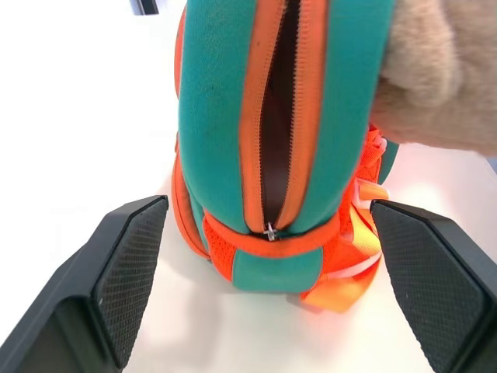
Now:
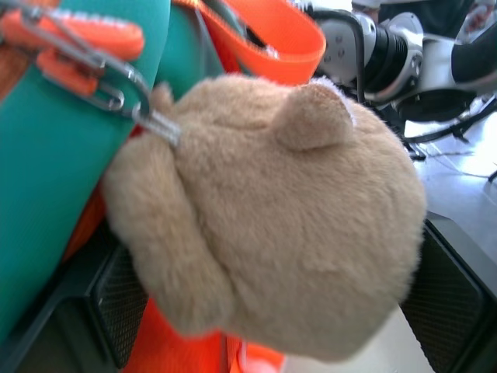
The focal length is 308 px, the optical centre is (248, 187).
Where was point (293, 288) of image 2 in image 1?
out of view
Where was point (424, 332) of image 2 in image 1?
on the gripper
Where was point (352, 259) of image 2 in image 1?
out of view
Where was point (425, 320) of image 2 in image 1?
on the gripper
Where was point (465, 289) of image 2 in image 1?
on the gripper
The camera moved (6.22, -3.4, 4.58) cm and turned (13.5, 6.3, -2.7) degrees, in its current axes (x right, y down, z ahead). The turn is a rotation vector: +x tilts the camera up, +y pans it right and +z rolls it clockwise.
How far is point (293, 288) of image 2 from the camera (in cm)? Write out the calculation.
In image 1: out of view, so can't triangulate
Estimated depth ≈ 6.4 cm
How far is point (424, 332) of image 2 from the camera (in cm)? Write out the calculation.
In image 1: it moves with the camera, so can't triangulate
Estimated depth ≈ 7.2 cm
